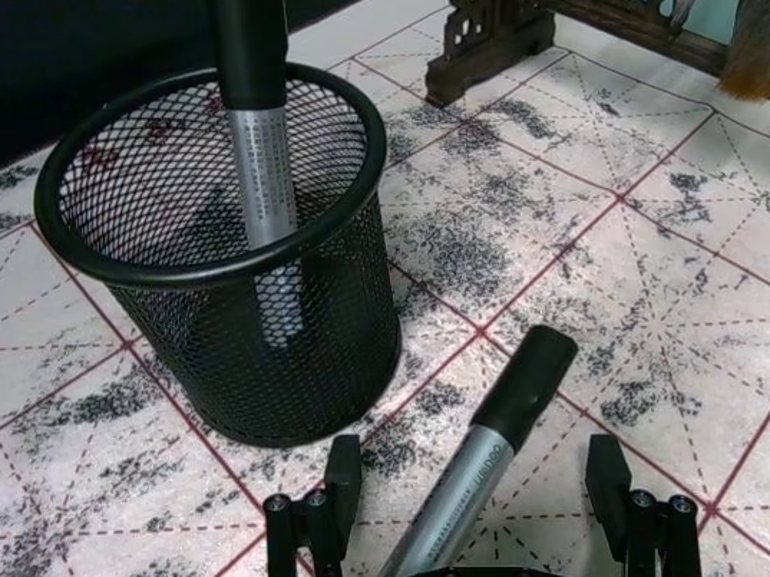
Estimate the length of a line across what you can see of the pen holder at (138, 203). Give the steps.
Actual size ≈ 12.0 cm
Edges: (202, 72), (230, 437)
Apparent size = √((230 − 202)² + (437 − 72)²) = 366 px
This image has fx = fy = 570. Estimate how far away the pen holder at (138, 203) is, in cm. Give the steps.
Depth = focal length × actual size ÷ apparent size = 570 × 12.0 ÷ 366 = 18.7 cm
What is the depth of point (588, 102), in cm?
32.6
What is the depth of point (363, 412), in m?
0.204
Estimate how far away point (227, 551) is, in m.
0.172
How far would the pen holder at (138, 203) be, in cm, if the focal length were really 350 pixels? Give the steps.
Depth = focal length × actual size ÷ apparent size = 350 × 12.0 ÷ 366 = 11.5 cm
